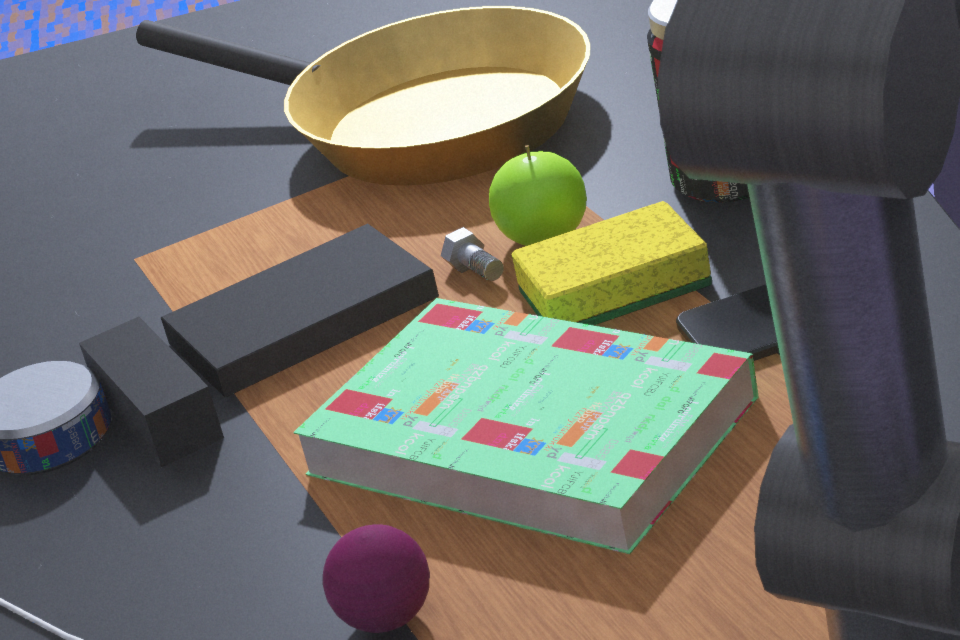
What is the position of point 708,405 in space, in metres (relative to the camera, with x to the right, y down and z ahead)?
(0.129, 0.048, 1.163)

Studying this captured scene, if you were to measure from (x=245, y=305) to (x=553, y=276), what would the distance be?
0.704ft

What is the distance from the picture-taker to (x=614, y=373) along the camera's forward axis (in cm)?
120.8

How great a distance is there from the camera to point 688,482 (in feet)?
3.80

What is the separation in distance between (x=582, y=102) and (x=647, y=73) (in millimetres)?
62

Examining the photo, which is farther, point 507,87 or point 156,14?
point 156,14

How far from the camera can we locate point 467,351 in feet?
4.14

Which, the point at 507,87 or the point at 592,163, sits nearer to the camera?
the point at 592,163

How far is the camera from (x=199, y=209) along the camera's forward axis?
61.81 inches

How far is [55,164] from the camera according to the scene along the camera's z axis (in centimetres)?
169.2

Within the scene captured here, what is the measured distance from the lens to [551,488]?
1124 mm

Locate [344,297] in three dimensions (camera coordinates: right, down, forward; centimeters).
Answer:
(-9.0, -1.5, 136.5)

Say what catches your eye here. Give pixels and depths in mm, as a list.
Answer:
- pan (418, 89): 1668 mm
- book (532, 421): 1182 mm

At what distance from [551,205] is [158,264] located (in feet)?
1.02

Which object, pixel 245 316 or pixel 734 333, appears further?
pixel 245 316

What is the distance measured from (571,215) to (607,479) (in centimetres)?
31.2

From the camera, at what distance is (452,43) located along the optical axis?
1.69 meters

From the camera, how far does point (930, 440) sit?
2.577 ft
